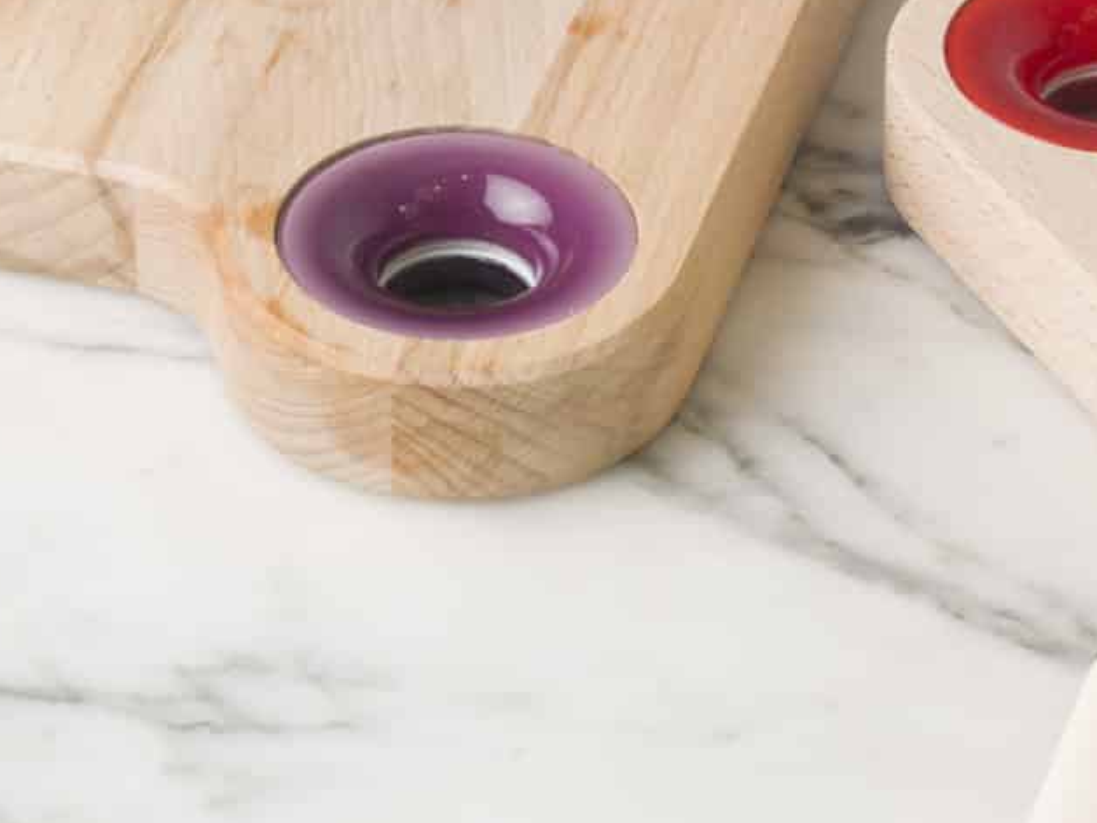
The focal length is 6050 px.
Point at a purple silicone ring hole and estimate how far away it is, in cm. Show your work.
Pixel: (455, 233)
Edge pixels: (275, 233), (633, 233)
Size in pixels = 633 − 275 = 358 px
Actual size ≈ 5.1 cm
Depth = focal length × actual size ÷ size in pixels = 6050 × 5.1 ÷ 358 = 86.2 cm
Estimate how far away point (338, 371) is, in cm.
82.0
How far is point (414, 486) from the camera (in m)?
0.831
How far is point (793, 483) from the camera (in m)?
0.837
